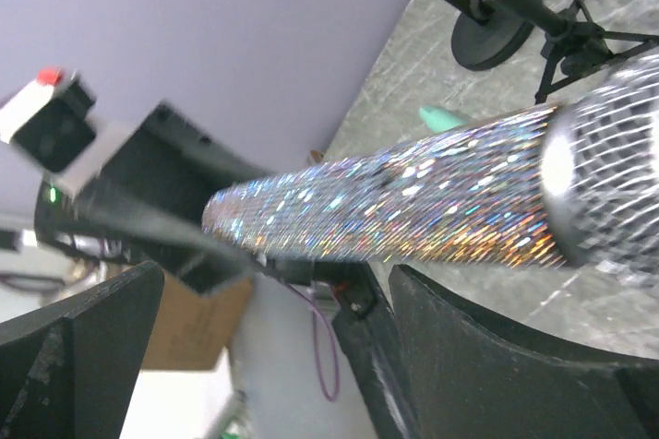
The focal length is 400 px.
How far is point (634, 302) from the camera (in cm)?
32.0
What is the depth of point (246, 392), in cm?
95.0
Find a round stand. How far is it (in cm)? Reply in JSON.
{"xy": [485, 44], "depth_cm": 48.5}
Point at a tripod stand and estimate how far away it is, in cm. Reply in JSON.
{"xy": [575, 49], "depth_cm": 32.9}
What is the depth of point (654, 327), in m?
0.306
